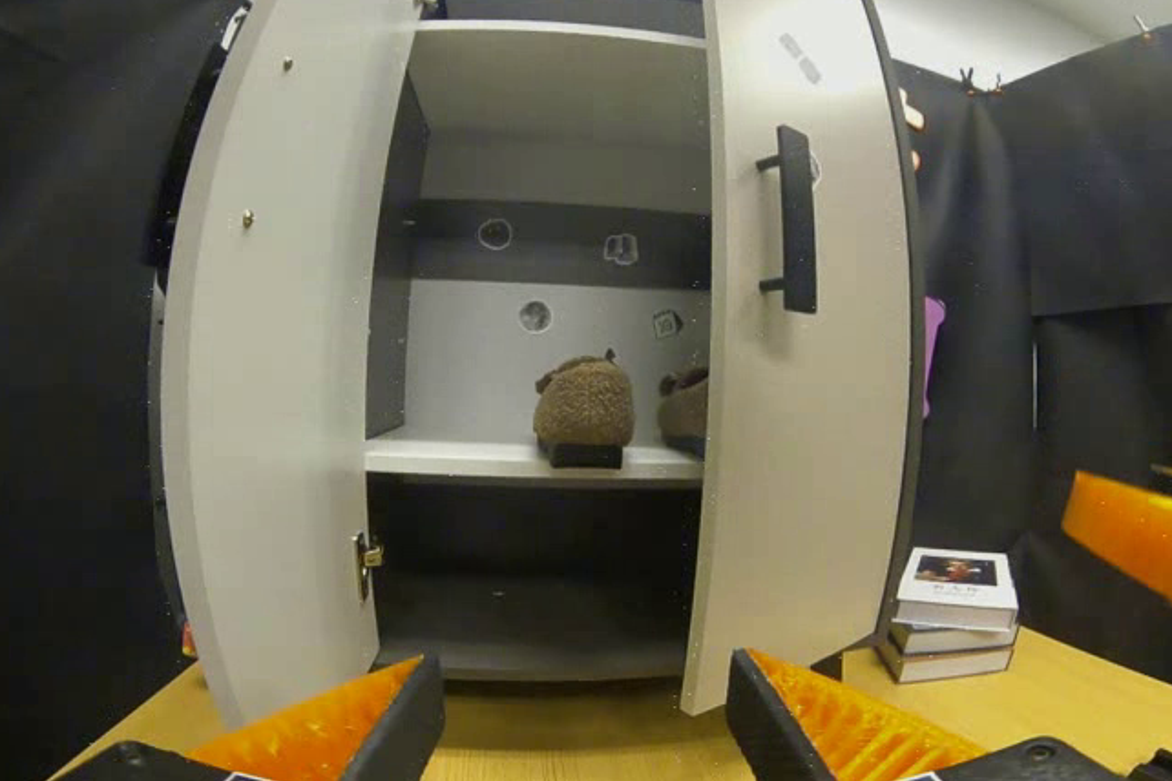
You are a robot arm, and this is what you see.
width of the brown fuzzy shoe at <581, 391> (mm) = 69
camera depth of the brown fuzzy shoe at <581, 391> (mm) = 405
